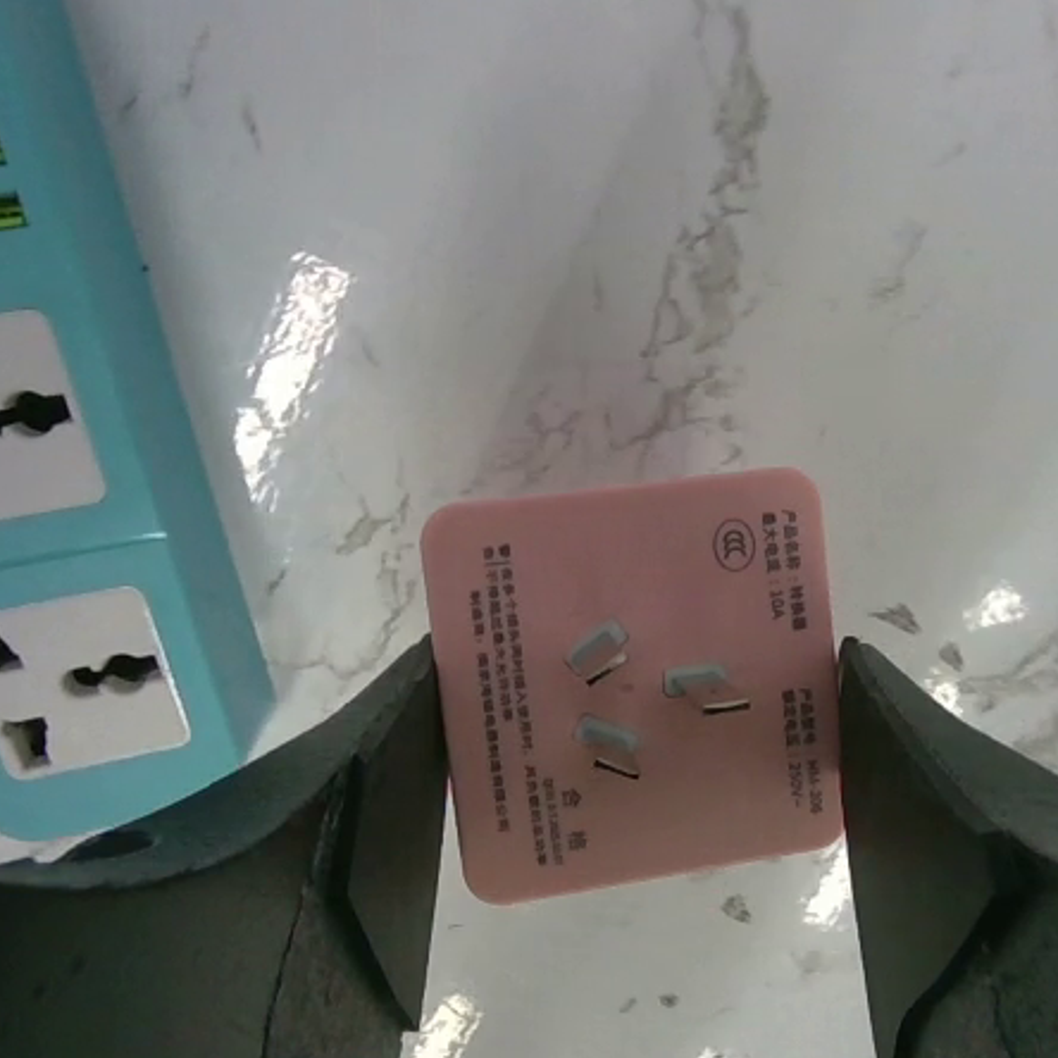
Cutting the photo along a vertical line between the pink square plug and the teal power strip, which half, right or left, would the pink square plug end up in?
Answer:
right
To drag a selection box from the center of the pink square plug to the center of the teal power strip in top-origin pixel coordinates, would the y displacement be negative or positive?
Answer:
negative
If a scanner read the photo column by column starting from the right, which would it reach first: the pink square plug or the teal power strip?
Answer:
the pink square plug
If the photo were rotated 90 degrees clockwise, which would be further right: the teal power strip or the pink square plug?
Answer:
the teal power strip
